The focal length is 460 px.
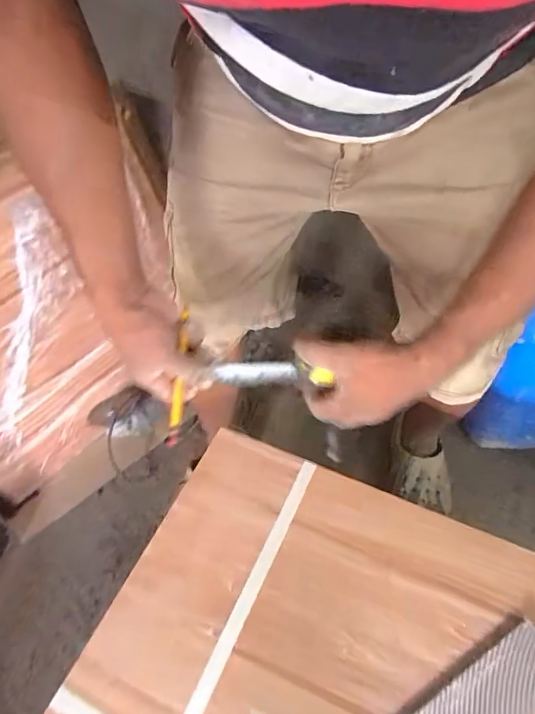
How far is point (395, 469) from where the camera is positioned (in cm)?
94.6

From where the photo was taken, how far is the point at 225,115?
0.50m

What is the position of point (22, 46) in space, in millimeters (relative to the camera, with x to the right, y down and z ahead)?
(-178, -227, 342)

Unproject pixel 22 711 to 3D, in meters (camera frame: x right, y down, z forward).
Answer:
(-0.425, 0.615, 0.817)

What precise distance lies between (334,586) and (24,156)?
0.55 metres

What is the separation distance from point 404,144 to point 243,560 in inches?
20.68

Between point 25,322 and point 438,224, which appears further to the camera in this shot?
point 25,322

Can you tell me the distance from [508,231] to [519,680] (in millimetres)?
465

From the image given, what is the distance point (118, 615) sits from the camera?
1.841ft

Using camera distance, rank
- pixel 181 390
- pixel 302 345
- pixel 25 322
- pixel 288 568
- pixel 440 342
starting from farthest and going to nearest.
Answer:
pixel 25 322
pixel 288 568
pixel 181 390
pixel 302 345
pixel 440 342

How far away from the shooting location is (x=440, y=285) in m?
0.55

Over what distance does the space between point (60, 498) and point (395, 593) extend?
2.590ft

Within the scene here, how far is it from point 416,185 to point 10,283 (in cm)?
77.5

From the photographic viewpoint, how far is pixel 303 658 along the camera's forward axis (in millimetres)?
516

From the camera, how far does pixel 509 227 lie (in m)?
0.35

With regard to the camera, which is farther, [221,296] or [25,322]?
[25,322]

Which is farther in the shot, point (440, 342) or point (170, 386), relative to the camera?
point (170, 386)

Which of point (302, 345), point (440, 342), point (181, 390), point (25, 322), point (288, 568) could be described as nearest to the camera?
point (440, 342)

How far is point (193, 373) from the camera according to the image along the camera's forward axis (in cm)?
47.0

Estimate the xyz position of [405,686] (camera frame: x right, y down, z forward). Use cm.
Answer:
(14.6, 34.7, 48.4)

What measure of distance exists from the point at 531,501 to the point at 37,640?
3.390 feet

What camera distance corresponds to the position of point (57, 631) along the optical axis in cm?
88.7

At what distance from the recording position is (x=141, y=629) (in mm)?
551
